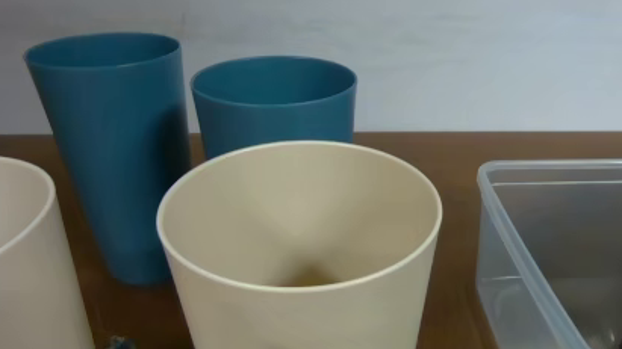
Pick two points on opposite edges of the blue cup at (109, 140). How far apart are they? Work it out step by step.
Actual size ≈ 18.1 cm
Edges: (100, 33), (123, 282)
Size in pixels = √((123 − 100)² + (282 − 33)²) = 250 px
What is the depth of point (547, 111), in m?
0.67
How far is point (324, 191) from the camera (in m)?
0.20
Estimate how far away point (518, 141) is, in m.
0.65
